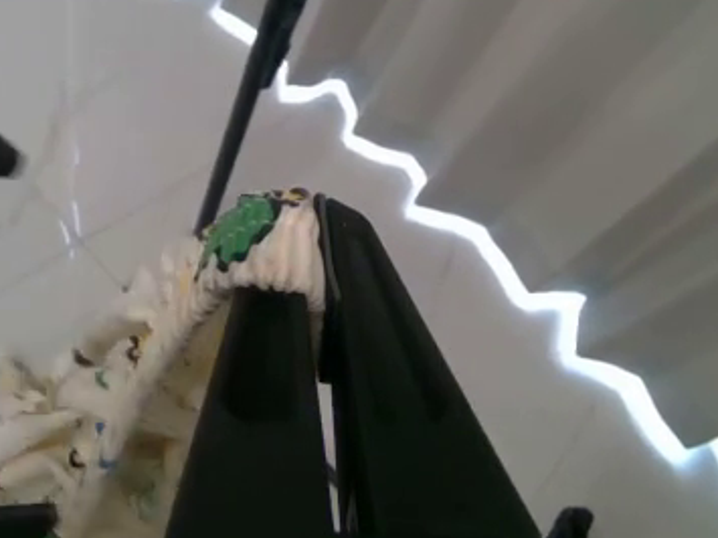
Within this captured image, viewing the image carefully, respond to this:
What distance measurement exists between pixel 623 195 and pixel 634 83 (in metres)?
0.172

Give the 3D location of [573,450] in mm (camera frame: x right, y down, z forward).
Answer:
(353, 302, 1181)

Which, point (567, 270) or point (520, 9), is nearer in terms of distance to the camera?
point (520, 9)

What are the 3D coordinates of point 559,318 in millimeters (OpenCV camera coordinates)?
(360, 88, 1276)

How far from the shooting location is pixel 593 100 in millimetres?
1033

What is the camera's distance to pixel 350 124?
4.279 ft

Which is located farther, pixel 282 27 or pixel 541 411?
pixel 541 411

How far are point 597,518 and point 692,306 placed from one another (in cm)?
37.0

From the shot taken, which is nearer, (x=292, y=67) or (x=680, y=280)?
(x=680, y=280)

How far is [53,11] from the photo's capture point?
119.2cm

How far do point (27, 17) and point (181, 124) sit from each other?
380 mm

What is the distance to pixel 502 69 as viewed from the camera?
1.073m

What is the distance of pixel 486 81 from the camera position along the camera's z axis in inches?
43.39

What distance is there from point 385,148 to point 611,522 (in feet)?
2.453

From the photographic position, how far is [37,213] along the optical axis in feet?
3.324

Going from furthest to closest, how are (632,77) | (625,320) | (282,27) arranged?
(625,320) > (632,77) > (282,27)

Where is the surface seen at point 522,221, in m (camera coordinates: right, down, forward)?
(0.285, -0.087, 1.217)

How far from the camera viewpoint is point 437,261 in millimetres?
1260

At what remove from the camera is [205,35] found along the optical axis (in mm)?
1301

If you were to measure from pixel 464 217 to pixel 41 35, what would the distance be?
2.895 ft

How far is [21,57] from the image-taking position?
1127 millimetres

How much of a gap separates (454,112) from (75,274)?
27.44 inches

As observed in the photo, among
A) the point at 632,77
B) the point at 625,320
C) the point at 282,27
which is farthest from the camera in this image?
the point at 625,320
